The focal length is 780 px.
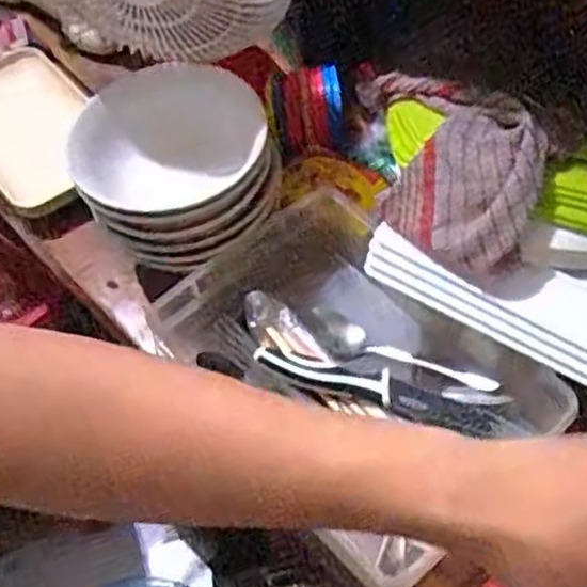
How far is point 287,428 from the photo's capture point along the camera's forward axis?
321 mm

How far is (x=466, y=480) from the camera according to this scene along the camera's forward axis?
315 mm

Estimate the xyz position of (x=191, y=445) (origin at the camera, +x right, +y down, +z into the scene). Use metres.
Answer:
(-0.042, 0.063, 0.323)

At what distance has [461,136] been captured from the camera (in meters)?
0.546

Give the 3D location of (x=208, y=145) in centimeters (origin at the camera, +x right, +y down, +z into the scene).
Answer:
(-7.4, -12.9, 69.9)

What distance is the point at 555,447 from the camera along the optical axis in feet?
1.066

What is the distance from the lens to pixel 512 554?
30.8cm

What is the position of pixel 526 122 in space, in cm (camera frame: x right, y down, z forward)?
(15.9, -11.7, 52.8)

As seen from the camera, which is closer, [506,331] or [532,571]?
[532,571]

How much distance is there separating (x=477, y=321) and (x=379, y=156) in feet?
0.801

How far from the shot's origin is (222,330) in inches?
25.66

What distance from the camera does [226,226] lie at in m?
0.628

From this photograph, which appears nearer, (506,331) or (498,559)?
(498,559)

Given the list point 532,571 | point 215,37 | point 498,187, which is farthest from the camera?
point 215,37

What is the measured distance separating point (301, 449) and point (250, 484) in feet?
0.083

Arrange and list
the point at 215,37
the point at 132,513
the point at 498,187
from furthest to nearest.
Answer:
1. the point at 215,37
2. the point at 498,187
3. the point at 132,513

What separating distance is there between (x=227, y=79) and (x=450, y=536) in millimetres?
461

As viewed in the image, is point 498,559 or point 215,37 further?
point 215,37

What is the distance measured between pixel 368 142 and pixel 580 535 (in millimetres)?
496

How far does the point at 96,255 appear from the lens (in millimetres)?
721

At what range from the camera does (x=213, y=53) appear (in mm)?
657

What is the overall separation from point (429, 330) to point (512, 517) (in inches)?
12.24

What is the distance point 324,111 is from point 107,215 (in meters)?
0.238
